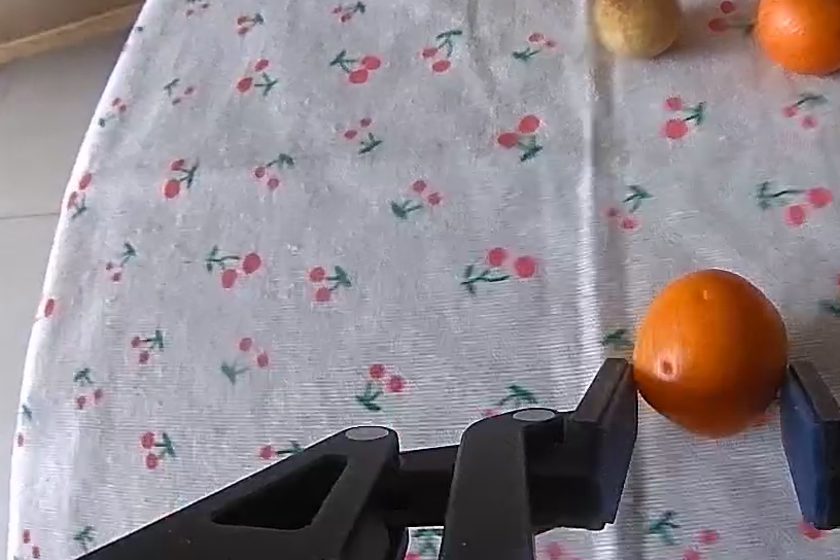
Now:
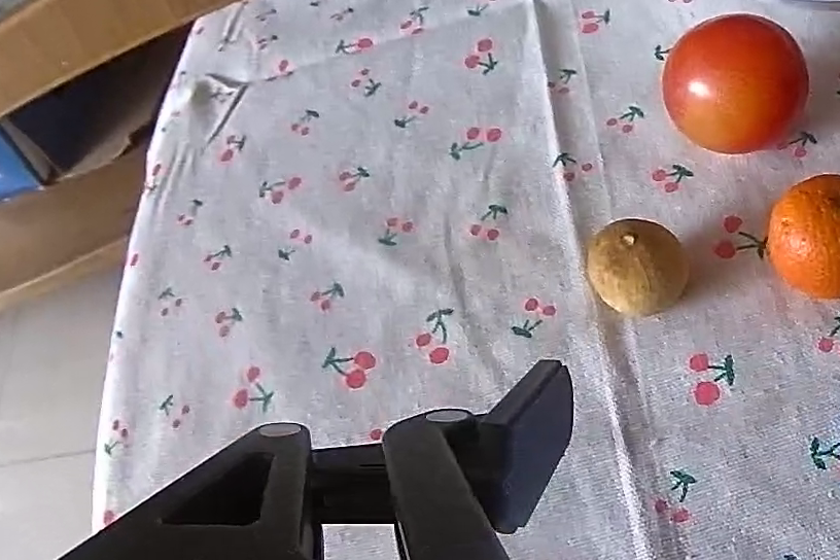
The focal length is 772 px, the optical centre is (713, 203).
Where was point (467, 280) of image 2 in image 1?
[481, 12]
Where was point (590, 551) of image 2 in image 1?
[538, 240]
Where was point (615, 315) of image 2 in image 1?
[607, 55]
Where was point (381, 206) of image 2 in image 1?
out of view
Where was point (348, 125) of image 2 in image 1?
out of view
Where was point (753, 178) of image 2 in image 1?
out of view
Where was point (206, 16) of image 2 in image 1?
out of view
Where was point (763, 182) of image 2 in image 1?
out of view
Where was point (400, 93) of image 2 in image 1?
out of view
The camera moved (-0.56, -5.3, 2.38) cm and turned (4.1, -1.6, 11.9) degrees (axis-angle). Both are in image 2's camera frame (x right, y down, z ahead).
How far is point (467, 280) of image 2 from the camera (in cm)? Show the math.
Same point in image 1: (481, 12)
Lens distortion: too large to triangulate
Depth ≈ 22.5 cm
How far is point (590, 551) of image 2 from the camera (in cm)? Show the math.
Same point in image 1: (538, 240)
Lens distortion: too large to triangulate
Depth ≈ 17.4 cm
